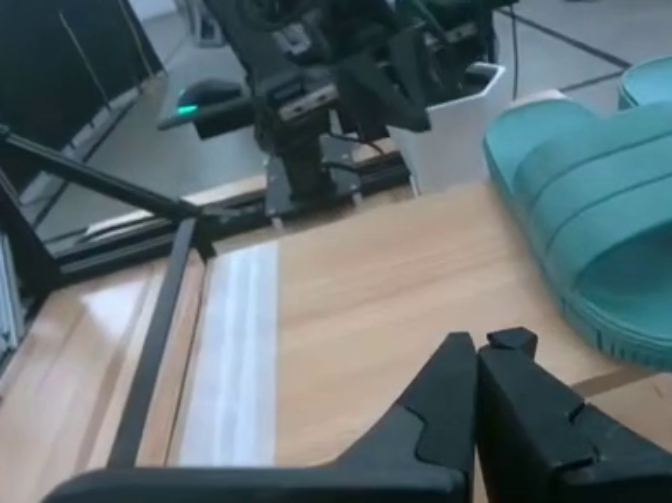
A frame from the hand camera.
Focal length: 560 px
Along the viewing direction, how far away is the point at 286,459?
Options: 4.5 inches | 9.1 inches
9.1 inches
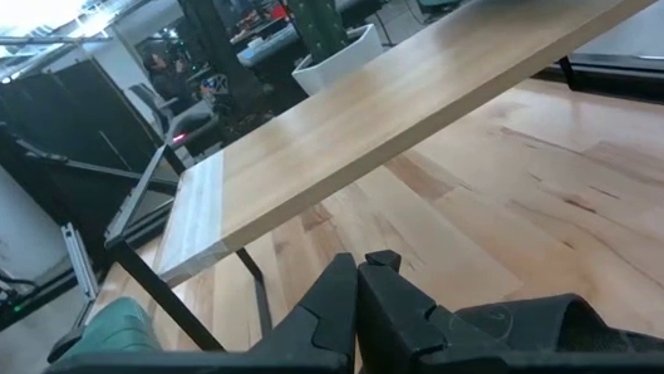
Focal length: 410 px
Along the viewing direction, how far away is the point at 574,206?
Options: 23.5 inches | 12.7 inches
12.7 inches
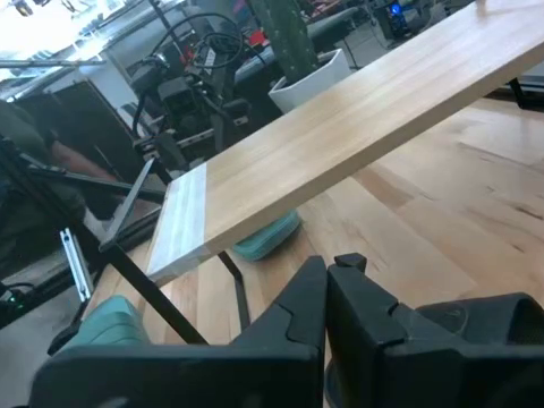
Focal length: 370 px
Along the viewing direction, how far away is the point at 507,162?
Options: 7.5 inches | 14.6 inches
14.6 inches
